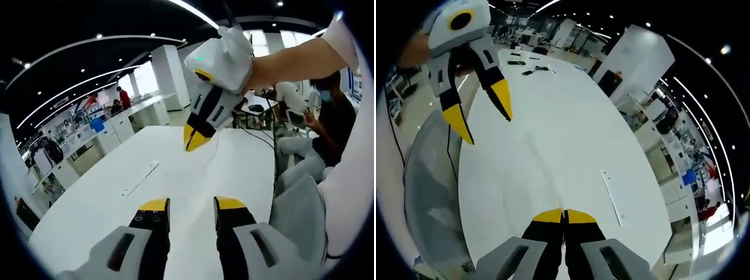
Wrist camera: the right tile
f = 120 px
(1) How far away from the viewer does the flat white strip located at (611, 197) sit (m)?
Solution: Approximately 0.501 m.
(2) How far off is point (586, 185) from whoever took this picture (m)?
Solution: Estimated at 0.480 m.
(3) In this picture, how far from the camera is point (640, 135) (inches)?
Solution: 84.2 in, roughly.
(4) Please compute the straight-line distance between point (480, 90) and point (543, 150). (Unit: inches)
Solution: approx 19.6 in
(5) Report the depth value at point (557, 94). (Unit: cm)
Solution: Looks like 76.9 cm.
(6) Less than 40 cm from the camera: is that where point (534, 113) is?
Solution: nope
